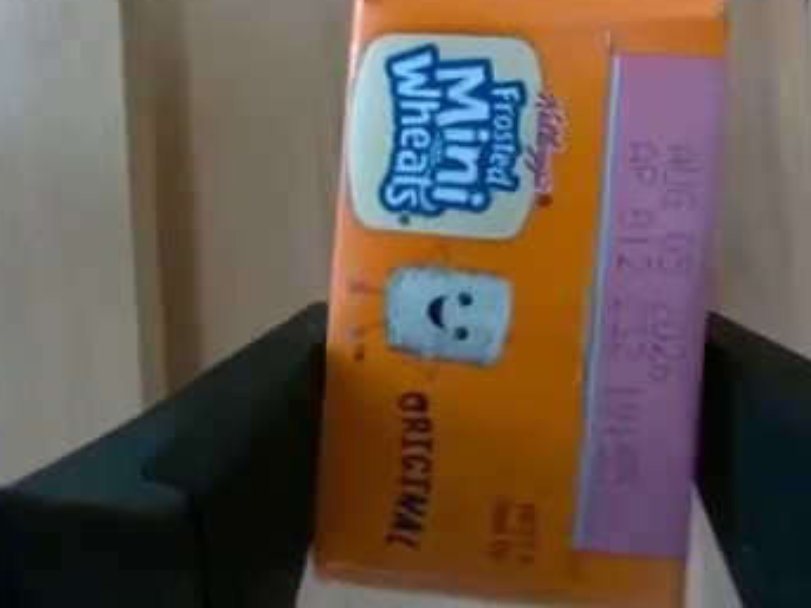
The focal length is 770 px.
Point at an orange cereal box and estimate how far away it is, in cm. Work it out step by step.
Pixel: (537, 93)
Endpoints: (334, 276), (704, 306)
Apparent size = sqrt((704 - 334)^2 + (306 - 276)^2) = 371 px
True size: about 4.0 cm
Distance from the camera = focal length * true size / apparent size = 770 * 4.0 / 371 = 8.3 cm
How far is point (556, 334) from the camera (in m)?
0.083
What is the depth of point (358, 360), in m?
0.085
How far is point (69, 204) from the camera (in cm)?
17.5
